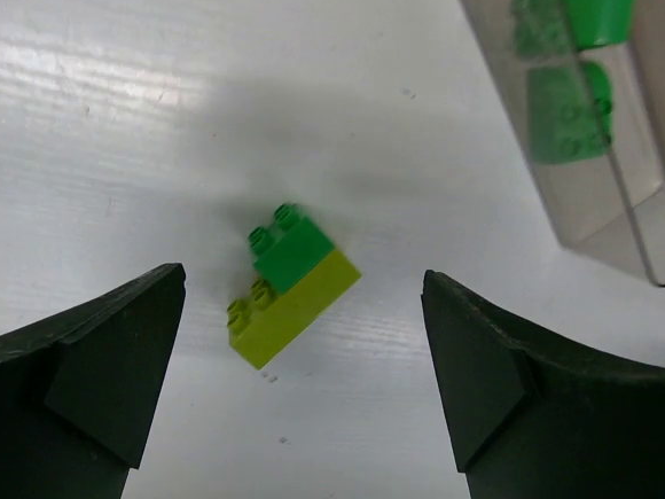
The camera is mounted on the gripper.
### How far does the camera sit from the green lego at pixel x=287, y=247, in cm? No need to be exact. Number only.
19

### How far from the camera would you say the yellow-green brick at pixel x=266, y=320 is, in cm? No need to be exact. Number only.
19

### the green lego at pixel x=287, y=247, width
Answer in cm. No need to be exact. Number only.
3

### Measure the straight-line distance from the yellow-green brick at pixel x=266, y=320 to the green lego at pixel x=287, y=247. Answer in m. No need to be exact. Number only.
0.03

